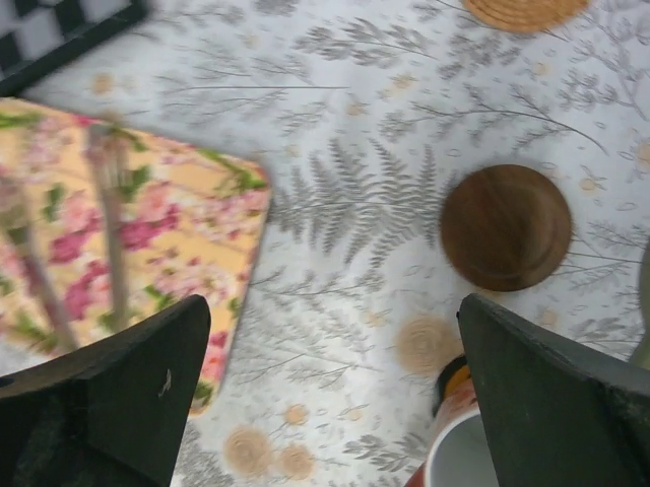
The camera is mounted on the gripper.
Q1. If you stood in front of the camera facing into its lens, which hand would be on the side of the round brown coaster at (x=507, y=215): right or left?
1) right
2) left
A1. 2

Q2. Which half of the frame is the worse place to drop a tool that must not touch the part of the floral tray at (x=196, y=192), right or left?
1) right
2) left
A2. 2

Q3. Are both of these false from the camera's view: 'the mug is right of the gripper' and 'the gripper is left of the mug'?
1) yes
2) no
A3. 2

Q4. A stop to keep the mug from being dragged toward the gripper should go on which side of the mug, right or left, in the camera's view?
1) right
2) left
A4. 2

